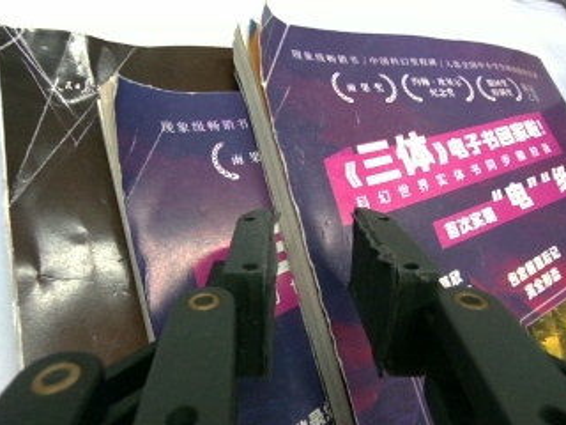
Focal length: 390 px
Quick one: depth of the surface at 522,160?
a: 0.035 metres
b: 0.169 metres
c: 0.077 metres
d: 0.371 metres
b
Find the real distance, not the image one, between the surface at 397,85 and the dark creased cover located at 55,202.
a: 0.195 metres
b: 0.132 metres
b
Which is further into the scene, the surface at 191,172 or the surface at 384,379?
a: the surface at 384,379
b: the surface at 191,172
b
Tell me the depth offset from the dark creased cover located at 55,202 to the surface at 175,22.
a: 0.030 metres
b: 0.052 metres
b
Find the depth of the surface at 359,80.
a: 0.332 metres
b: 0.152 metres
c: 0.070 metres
b
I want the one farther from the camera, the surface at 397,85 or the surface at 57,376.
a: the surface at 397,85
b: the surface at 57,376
a
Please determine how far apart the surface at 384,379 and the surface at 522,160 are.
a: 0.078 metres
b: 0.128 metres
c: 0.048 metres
b
